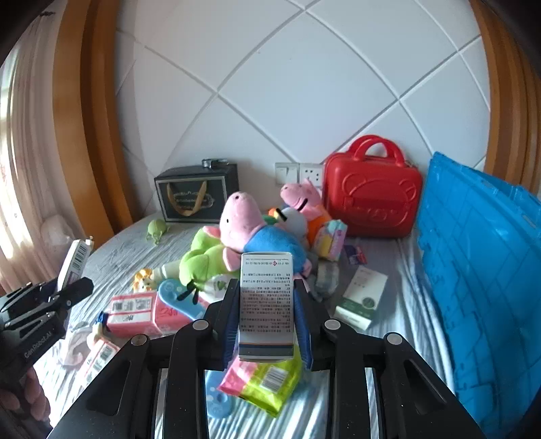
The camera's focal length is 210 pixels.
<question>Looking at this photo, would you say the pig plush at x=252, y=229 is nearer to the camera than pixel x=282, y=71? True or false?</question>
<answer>true</answer>
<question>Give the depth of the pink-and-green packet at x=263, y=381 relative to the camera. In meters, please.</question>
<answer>about 0.23 m</answer>
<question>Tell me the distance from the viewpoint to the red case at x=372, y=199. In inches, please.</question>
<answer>about 20 in</answer>
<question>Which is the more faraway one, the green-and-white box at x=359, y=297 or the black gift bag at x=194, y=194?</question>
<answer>the black gift bag</answer>
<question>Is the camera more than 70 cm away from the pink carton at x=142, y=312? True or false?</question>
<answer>false</answer>
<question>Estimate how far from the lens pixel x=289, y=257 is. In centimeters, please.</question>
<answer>about 12 cm</answer>
